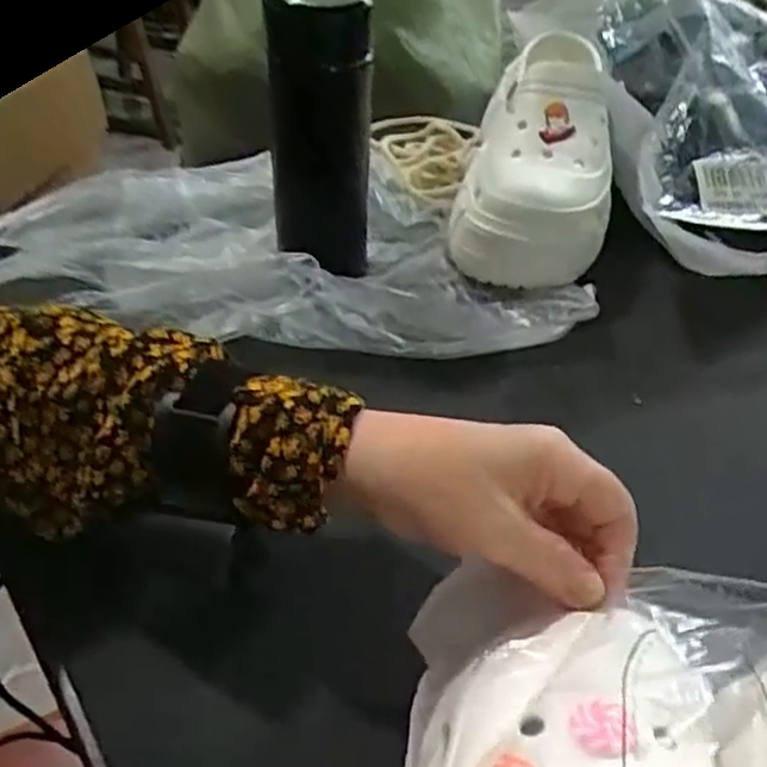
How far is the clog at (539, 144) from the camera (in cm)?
61.1
